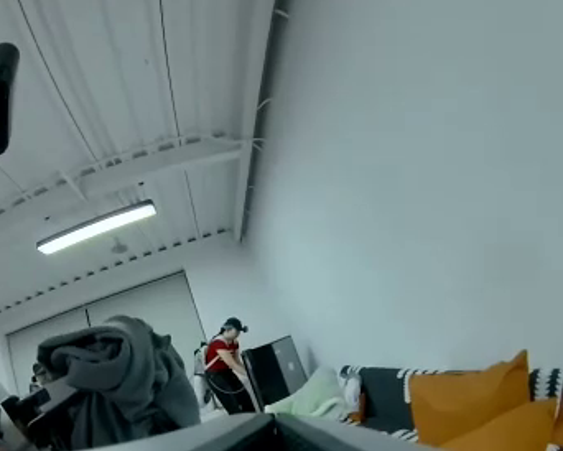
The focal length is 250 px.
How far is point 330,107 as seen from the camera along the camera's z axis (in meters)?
1.25

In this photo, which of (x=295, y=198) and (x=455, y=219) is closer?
(x=455, y=219)

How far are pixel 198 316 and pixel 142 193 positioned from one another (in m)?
1.60

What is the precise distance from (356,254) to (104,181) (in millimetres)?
1882

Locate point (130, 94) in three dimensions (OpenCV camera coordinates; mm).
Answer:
(-954, -896, 1477)

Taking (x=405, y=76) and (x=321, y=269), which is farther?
(x=321, y=269)

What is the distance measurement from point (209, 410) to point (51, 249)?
219.5 cm

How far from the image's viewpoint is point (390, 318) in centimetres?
110.0

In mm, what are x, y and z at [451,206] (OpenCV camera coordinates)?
(560, -86, 755)

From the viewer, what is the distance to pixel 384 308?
114.4cm

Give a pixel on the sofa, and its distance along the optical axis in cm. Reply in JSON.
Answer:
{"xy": [486, 410], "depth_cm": 43.6}

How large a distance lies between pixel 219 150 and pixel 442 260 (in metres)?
1.80

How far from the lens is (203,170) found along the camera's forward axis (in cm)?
234.2

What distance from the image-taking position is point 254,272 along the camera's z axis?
10.429ft

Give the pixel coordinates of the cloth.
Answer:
[117, 369]

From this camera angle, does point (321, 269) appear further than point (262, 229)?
No

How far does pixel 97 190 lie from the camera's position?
1.71m

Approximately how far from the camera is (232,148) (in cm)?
209.0

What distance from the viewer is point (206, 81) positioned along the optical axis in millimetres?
1653
